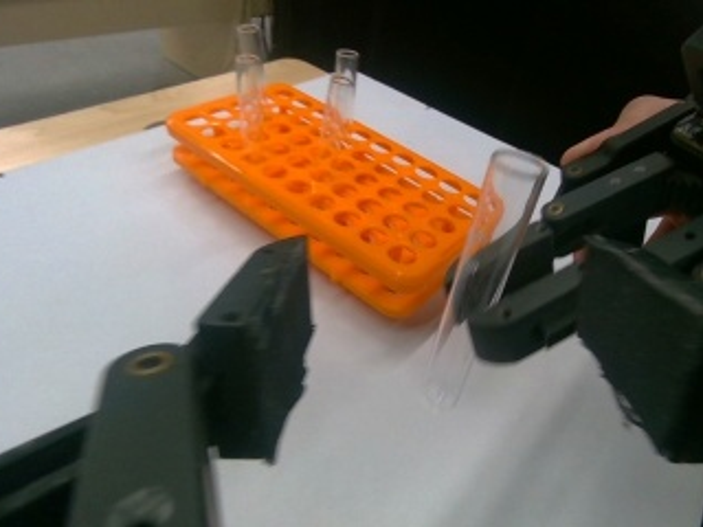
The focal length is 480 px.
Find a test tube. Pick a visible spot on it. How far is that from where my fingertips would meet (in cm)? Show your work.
Where the fingertips would meet: at (440, 290), depth ~ 11.2 cm
Test tube: at (515, 174), depth ~ 11.9 cm
Ahead = object depth - fingertip depth = 11.9 - 11.2 = 0.7 cm
Right of the fingertips ~ 1.9 cm
Down from the fingertips ~ -2.9 cm
Straight-line distance = sqrt(ahead**2 + right**2 + down**2) = sqrt(0.7**2 + 1.9**2 + (-2.9)**2) = 3.5 cm
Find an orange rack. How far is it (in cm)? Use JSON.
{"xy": [378, 205], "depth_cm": 32.2}
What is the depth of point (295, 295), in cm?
9.0
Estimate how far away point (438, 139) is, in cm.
50.7
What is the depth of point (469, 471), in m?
0.244
